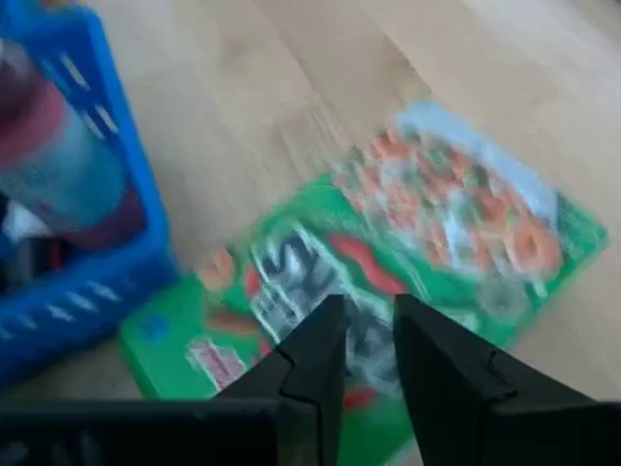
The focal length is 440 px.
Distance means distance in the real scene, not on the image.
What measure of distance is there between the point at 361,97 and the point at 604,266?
0.123m

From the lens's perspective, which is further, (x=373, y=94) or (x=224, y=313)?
(x=373, y=94)

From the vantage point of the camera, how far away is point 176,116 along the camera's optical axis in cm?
21.1

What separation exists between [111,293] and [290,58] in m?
0.148

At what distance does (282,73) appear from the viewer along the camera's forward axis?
0.217 metres

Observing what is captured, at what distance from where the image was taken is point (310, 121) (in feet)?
0.653

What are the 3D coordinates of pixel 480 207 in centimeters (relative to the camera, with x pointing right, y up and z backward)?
(5.2, 0.8, -12.9)

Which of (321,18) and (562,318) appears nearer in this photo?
(562,318)

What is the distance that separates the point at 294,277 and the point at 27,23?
5.61 inches

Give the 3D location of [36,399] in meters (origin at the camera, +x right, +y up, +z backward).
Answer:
(-0.097, -0.059, -0.154)

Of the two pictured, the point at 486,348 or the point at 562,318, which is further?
the point at 562,318

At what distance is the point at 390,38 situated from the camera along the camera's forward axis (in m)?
0.219

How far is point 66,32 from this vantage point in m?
0.162

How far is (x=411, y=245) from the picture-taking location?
0.405 feet

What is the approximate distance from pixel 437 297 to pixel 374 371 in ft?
0.087

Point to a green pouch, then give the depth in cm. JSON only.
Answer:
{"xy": [458, 235], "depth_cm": 12.4}

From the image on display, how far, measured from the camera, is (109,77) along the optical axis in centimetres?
15.1

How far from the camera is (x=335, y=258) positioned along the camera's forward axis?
0.124 meters
